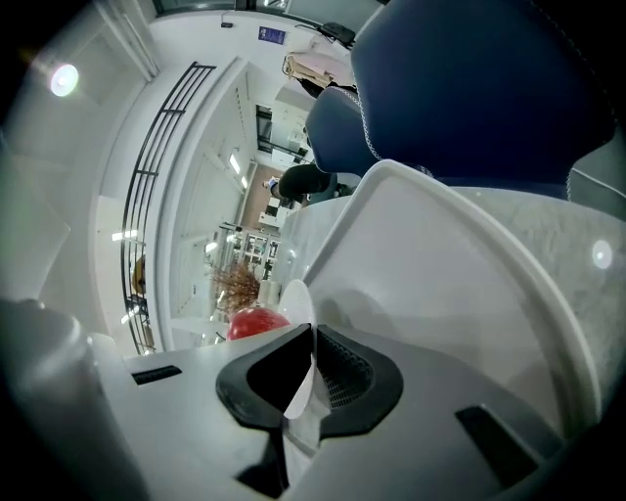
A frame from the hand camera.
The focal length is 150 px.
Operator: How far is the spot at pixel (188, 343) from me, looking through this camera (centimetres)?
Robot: About 325.6 centimetres
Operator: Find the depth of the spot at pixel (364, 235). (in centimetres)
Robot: About 15.9 centimetres
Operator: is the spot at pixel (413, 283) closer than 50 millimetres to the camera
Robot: No
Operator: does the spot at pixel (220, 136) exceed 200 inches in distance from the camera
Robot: No
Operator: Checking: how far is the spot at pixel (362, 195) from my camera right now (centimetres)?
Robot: About 15.7 centimetres
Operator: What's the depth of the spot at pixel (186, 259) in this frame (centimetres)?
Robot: About 289.0 centimetres
